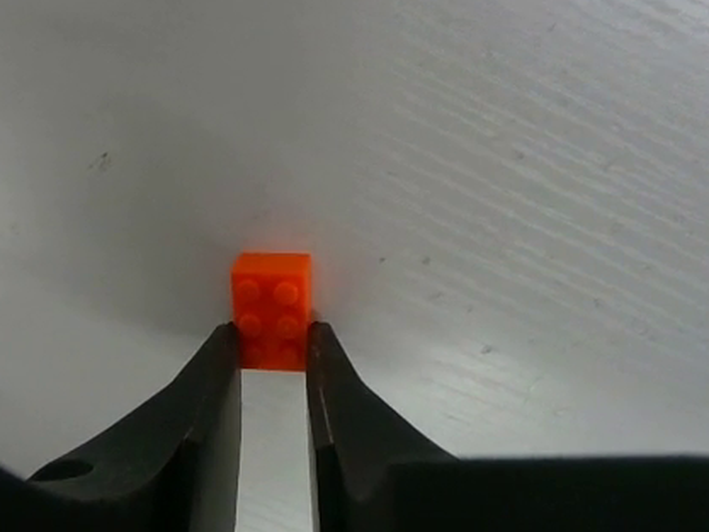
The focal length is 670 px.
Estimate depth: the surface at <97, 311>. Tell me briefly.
Somewhere near 15.2 centimeters.

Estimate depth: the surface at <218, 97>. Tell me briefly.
Somewhere near 13.1 centimeters.

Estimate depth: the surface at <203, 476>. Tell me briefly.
Somewhere near 8.0 centimeters.

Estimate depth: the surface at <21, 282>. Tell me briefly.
Somewhere near 15.0 centimeters.

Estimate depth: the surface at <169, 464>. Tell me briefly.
Somewhere near 7.4 centimeters.

